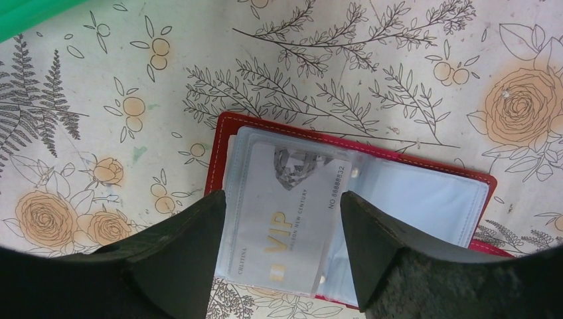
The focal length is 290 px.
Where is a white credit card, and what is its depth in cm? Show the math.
Position in the image: (294, 179)
Endpoints: (238, 210), (332, 229)
Span in the image = √((332 - 238)² + (229 - 210)²) = 96 px
True span ≈ 5.5 cm
Depth = focal length × true span / span in the image = 290 × 5.5 / 96 = 16.6 cm
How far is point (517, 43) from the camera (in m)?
0.145
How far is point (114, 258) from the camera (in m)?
0.061
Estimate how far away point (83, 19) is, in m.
0.151
